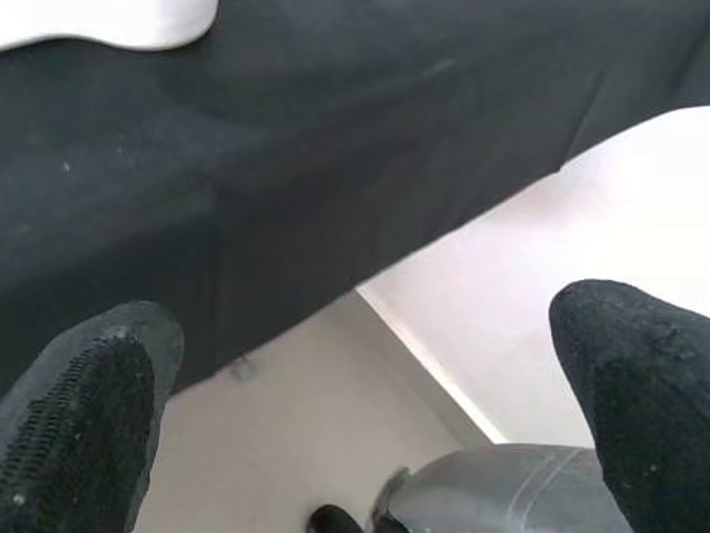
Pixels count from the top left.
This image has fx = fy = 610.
| distance from the point at (x=336, y=30) to the point at (x=17, y=48) (millimeters) | 128 |
| 3D dist the point at (x=62, y=105) to the point at (x=228, y=300) (millimeters) | 90 |
| estimated depth of the point at (x=20, y=425) (millimeters) | 64 |
| camera proximity the point at (x=62, y=105) vs the point at (x=336, y=30) | point at (x=62, y=105) |
| the point at (x=38, y=469) observed depth (millimeters) | 61 |
| depth reading for the point at (x=228, y=300) (millimeters) | 234 |
| the point at (x=17, y=48) camera range (millimeters) | 202 |
